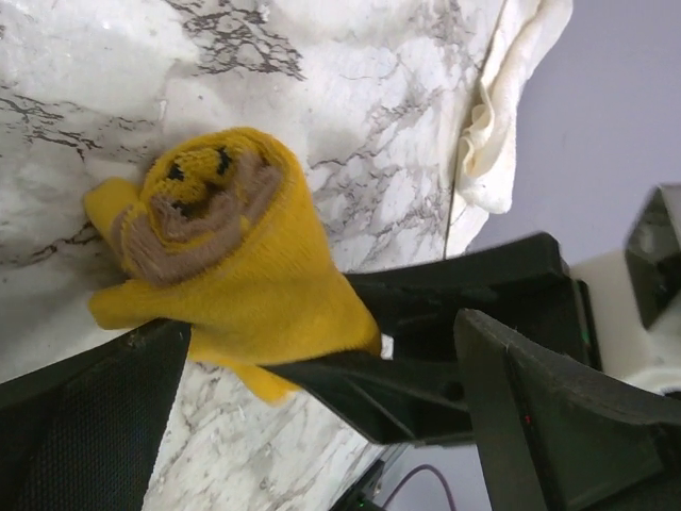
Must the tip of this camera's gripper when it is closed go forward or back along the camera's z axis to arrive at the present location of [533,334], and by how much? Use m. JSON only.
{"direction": "forward", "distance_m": 0.037}

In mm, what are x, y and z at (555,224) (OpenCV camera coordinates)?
(321, -47, 684)

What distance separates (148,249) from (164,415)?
0.05 meters

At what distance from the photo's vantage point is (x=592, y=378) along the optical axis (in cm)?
8.8

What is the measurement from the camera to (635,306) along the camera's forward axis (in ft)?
0.57

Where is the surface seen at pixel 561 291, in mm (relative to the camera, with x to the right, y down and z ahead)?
(90, 15, 187)

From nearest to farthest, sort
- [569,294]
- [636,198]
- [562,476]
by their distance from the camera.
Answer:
[562,476]
[569,294]
[636,198]

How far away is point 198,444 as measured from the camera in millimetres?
228

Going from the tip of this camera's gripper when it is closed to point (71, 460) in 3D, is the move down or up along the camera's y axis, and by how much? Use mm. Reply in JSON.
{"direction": "down", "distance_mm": 17}

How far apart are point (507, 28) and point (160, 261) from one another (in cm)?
47.0

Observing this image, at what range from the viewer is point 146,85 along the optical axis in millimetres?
141

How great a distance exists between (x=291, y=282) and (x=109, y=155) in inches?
2.61

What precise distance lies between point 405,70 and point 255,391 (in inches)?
8.62

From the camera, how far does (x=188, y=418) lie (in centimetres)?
21.5

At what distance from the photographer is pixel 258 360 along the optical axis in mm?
162

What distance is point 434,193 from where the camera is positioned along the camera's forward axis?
1.455 feet

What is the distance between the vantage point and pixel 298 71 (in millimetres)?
204

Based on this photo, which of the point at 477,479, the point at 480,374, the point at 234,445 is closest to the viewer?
the point at 480,374

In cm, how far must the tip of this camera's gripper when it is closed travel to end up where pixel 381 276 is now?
6.4

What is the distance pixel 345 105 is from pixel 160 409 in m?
0.18

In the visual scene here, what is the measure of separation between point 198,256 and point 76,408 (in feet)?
0.15

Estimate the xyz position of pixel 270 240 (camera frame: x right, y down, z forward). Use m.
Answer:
(-0.018, -0.004, 0.121)

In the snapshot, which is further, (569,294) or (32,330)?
(569,294)

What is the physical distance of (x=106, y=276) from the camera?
0.15m

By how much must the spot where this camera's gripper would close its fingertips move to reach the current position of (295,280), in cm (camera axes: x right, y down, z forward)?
(-0.7, -1.3, -1.1)

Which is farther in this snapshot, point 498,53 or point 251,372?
point 498,53

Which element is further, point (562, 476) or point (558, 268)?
point (558, 268)
